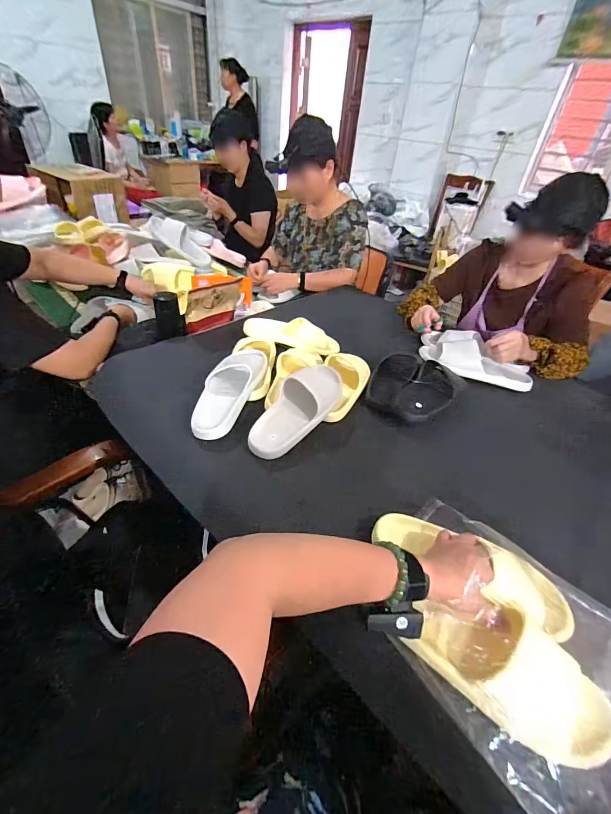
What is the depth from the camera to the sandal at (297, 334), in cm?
94.0
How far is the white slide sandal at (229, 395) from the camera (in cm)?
73.5
